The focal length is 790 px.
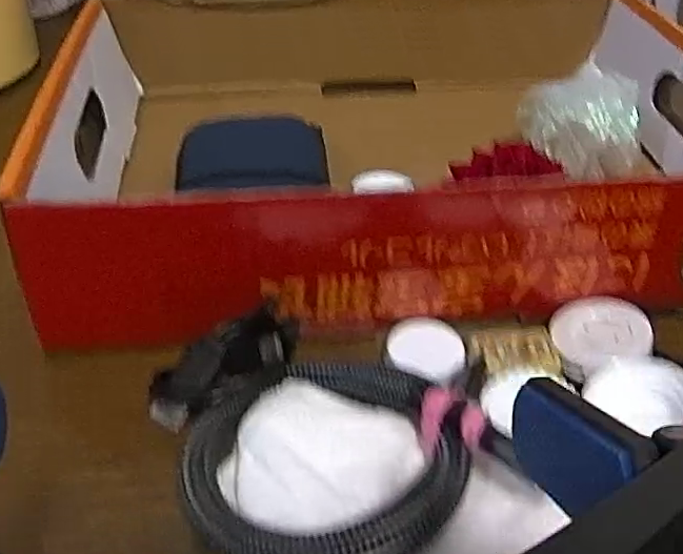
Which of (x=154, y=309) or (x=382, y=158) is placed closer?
(x=154, y=309)

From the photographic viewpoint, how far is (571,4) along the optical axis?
46.0cm

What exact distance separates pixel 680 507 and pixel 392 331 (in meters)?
0.223

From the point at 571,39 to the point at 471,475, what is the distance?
1.108 ft

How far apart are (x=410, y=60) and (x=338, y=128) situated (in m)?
0.075

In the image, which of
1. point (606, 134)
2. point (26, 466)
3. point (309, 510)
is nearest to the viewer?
point (309, 510)

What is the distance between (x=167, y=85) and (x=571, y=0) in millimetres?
261

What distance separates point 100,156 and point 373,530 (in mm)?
232

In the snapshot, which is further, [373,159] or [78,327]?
[373,159]

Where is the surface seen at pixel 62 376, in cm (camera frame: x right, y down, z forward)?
(-10.6, 4.0, 28.5)

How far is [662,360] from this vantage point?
296 millimetres

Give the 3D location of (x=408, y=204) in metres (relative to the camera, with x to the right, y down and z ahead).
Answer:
(0.023, -0.024, 0.264)

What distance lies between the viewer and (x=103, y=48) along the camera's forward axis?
40.8 cm

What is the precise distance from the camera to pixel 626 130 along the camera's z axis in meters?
0.361

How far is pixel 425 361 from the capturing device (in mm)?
281

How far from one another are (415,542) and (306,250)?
10.8 centimetres

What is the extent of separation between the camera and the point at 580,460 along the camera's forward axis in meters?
0.119

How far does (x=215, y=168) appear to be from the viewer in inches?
13.65

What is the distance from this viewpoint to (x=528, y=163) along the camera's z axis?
349 millimetres

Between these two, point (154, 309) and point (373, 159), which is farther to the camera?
point (373, 159)

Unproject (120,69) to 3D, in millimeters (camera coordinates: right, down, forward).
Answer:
(-127, -119, 428)

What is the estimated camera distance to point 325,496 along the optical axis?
233 mm

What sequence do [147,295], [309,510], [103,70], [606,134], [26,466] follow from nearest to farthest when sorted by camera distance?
[309,510], [26,466], [147,295], [606,134], [103,70]
